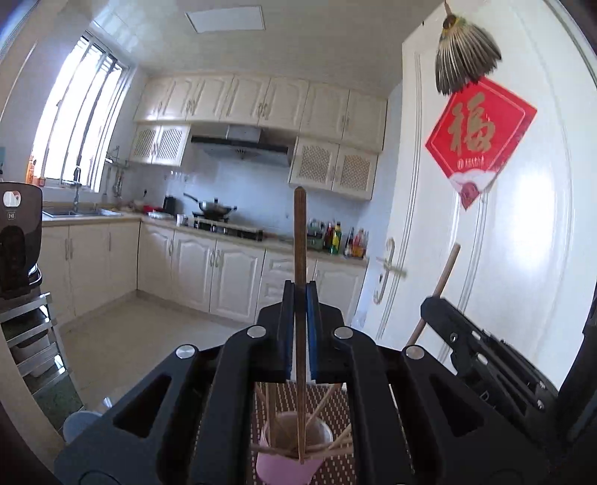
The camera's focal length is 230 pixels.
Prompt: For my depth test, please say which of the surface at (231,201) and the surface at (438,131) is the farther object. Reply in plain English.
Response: My answer is the surface at (231,201).

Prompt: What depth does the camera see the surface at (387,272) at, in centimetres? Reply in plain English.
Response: Around 74 centimetres.

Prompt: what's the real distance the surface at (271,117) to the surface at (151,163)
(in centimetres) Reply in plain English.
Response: They're about 125 centimetres apart.

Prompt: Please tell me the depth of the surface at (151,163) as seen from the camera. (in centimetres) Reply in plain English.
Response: Looks like 186 centimetres.

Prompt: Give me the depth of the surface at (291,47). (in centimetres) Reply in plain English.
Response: 132 centimetres, roughly.

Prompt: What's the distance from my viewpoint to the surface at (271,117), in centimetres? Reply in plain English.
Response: Estimated at 177 centimetres.

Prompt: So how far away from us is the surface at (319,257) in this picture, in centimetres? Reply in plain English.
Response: 171 centimetres, roughly.

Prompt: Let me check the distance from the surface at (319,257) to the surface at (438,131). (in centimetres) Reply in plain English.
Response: Roughly 128 centimetres.

